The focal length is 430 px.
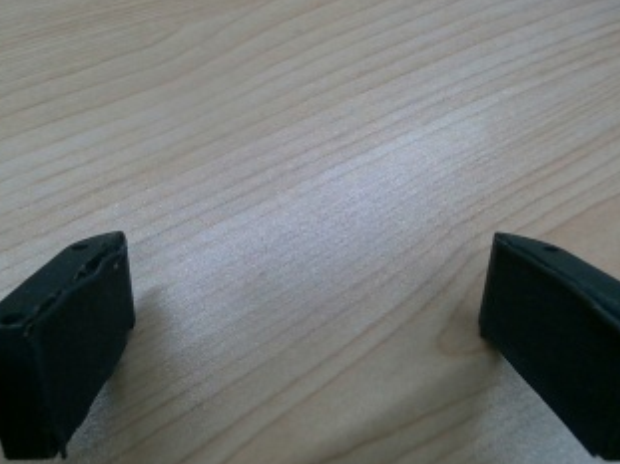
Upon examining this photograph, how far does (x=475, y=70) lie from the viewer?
5.79 inches

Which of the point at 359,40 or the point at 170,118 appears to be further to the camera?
the point at 359,40

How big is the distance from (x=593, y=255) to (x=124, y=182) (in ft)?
0.410

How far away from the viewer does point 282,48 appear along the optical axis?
0.145 m

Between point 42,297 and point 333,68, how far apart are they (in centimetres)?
11.3

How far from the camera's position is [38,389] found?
58 mm

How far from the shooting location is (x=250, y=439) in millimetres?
90

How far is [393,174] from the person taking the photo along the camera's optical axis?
125 millimetres

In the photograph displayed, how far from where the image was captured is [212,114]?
12.9 centimetres

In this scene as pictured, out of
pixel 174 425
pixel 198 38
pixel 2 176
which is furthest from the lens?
pixel 198 38

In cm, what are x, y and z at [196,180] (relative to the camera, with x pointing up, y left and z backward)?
(1.4, 3.2, -11.8)

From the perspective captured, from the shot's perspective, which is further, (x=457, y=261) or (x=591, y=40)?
(x=591, y=40)

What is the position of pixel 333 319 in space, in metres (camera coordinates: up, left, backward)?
(-0.021, -0.005, -0.103)

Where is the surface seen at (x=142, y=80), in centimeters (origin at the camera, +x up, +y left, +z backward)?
(4.8, 5.3, -13.3)

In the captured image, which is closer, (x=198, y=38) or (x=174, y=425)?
(x=174, y=425)

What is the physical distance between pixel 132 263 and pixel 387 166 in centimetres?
7.4

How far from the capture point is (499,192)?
0.125 m

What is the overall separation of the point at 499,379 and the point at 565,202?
0.055m

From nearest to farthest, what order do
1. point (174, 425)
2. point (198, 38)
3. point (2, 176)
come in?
point (174, 425), point (2, 176), point (198, 38)

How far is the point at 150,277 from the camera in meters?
0.103

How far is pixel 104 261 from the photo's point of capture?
0.074 m

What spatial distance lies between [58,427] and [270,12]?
0.471 ft

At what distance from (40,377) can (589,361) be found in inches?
3.18
